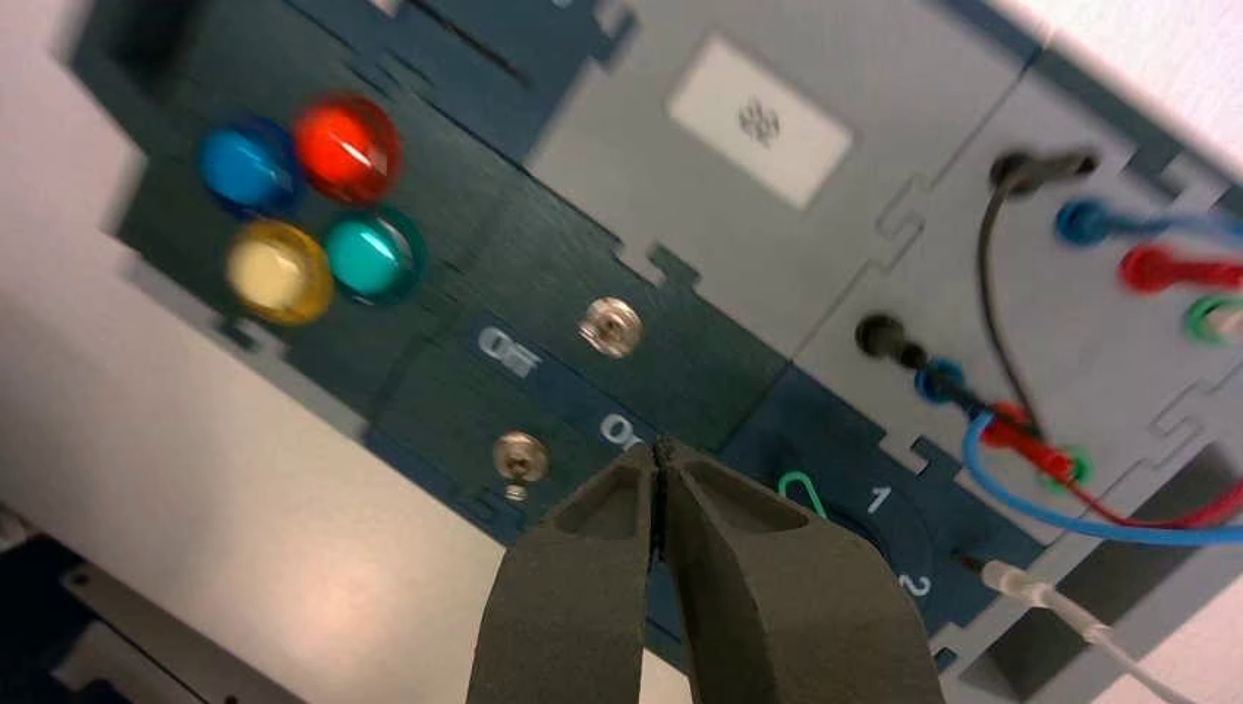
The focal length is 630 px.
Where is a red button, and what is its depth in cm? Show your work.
Position in the image: (348, 138)
Edges: (348, 97), (348, 203)
Span in pixels = 203 - 97 = 106 px
Actual span ≈ 3.1 cm
Depth = focal length · actual span / span in pixels = 630 · 3.1 / 106 = 18.4 cm
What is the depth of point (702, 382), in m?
0.195
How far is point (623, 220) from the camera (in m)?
0.188
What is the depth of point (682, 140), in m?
0.181
